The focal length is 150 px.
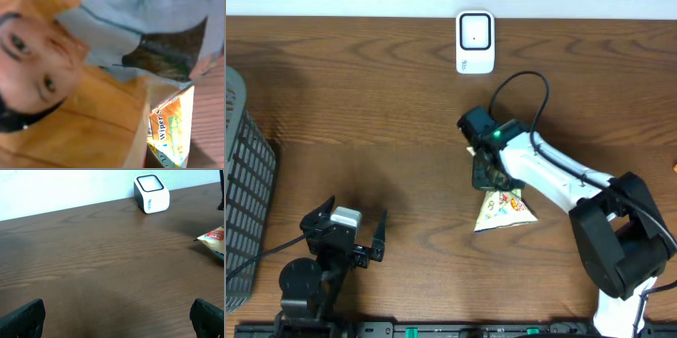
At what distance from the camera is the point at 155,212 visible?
486 millimetres

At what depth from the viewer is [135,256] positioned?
34.0 centimetres

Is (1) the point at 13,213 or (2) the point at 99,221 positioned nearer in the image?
(2) the point at 99,221

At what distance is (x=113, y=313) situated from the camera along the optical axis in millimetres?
243

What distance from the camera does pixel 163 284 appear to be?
275 mm

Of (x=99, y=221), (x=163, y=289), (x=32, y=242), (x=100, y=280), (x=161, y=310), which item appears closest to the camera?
(x=161, y=310)

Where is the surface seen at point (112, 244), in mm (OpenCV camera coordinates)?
(2, -24, 379)

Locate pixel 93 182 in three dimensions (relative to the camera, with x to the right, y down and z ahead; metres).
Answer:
(-0.065, -0.255, 0.540)

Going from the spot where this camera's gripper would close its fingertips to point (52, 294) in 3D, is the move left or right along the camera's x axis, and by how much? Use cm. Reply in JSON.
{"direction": "left", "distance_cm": 11.0}

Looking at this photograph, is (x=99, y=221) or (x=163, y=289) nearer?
(x=163, y=289)

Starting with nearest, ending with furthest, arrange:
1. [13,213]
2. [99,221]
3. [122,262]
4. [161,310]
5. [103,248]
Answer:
1. [161,310]
2. [122,262]
3. [103,248]
4. [99,221]
5. [13,213]

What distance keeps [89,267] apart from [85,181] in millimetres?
354

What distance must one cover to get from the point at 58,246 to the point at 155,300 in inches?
10.72

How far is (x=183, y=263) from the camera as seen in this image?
1.013ft

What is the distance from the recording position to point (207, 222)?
0.415 meters

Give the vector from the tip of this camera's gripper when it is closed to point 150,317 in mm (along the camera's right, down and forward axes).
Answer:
(57, 64, 136)

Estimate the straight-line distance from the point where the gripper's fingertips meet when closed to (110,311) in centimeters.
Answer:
16.2

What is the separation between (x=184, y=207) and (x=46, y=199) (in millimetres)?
474

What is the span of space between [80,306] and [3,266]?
23.0cm

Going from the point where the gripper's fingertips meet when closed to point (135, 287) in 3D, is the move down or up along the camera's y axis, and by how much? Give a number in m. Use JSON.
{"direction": "down", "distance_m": 0.028}

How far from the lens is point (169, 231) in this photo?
40.0 cm

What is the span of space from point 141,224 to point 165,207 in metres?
0.104

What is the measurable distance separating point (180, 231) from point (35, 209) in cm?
49.3

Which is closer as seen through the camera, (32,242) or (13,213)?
(32,242)

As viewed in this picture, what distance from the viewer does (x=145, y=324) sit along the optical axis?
0.736 feet

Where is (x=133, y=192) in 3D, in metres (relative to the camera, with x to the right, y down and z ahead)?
(0.084, -0.242, 0.594)

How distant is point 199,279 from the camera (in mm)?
276
